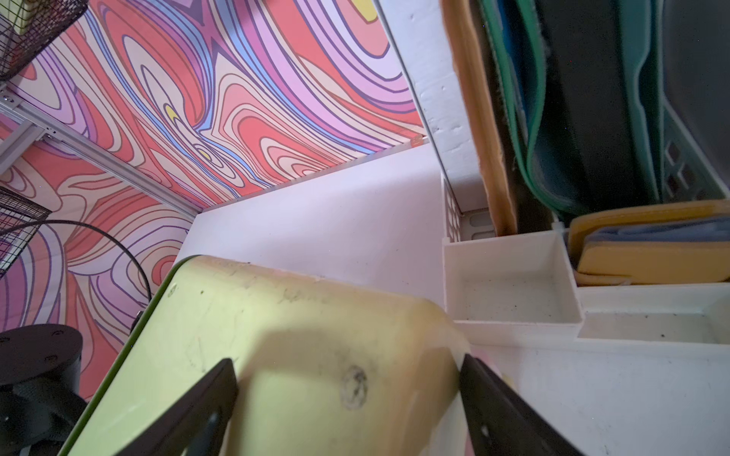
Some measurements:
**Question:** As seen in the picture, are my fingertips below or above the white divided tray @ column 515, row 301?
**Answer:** below

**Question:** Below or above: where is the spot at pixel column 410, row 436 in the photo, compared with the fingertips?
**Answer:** below

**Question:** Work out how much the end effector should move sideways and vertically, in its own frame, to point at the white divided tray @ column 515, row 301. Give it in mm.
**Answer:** right 158 millimetres, down 84 millimetres

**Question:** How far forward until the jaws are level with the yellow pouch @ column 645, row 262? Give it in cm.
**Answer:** 7 centimetres

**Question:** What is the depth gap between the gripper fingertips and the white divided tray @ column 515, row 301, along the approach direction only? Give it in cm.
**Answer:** 13 centimetres

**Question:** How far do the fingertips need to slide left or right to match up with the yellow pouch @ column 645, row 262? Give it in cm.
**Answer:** right 17 centimetres

